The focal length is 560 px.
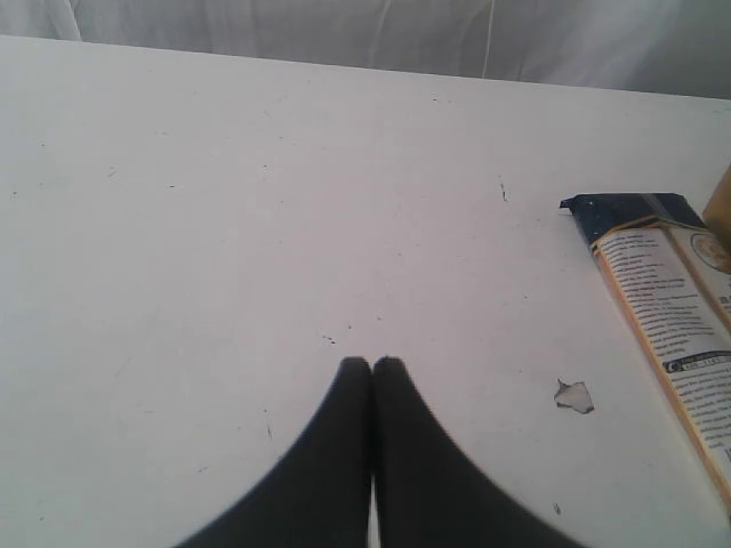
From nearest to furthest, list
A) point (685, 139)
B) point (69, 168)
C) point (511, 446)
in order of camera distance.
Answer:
point (511, 446), point (69, 168), point (685, 139)

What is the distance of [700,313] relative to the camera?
33.8 cm

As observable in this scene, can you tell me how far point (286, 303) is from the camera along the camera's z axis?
1.160ft

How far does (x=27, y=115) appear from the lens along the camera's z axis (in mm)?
534

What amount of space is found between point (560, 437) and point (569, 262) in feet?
0.515

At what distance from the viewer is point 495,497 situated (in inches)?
2.73

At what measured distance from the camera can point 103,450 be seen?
0.870 ft

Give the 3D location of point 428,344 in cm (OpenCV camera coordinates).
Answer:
(3.9, 5.7, 33.4)

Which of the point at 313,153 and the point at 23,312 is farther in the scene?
the point at 313,153

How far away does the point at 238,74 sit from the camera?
2.161ft

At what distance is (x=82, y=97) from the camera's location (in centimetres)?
57.5

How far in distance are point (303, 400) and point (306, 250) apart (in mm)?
130

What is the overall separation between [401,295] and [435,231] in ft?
0.267

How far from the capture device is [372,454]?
93mm

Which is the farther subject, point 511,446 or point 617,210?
point 617,210

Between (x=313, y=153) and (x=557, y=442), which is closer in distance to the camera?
(x=557, y=442)

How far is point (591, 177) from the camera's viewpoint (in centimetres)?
51.6

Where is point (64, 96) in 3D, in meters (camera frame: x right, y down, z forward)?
(-0.302, -0.154, 0.574)

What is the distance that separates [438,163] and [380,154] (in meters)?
0.054

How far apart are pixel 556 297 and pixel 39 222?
36.5 centimetres

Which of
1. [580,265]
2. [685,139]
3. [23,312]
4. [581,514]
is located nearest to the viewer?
[581,514]

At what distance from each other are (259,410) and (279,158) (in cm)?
27.1

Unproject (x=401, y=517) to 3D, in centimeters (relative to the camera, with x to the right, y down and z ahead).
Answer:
(0.4, 3.1, 6.5)
